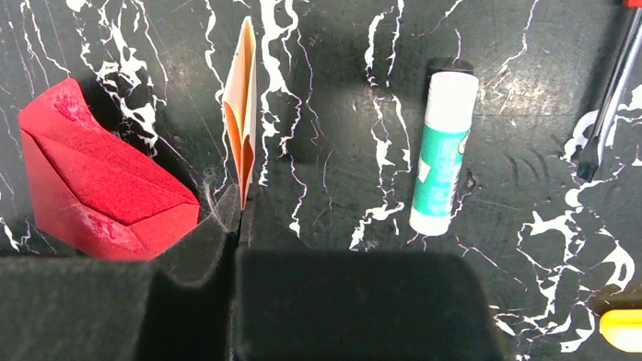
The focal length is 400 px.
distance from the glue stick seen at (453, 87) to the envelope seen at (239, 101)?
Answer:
10.1 cm or so.
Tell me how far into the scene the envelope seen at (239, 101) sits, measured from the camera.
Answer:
It's roughly 13.2 cm from the lens.
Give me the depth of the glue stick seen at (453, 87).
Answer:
17.5 cm, roughly.
